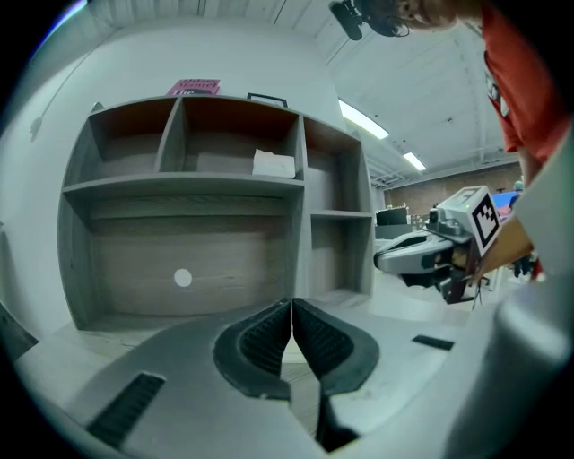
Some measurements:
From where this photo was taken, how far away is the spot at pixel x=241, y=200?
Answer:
35.5 centimeters
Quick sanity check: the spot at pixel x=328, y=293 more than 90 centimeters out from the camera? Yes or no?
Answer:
No
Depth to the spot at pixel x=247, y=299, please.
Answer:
36.7 centimeters
